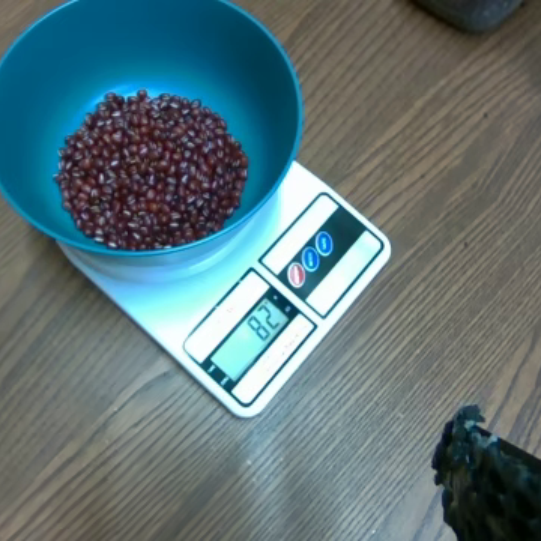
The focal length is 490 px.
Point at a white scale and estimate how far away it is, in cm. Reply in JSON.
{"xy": [239, 305], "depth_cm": 30.3}
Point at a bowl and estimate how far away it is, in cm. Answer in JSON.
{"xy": [187, 47], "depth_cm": 30.8}
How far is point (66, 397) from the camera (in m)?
0.305
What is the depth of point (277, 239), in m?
0.315
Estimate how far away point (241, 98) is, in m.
0.310
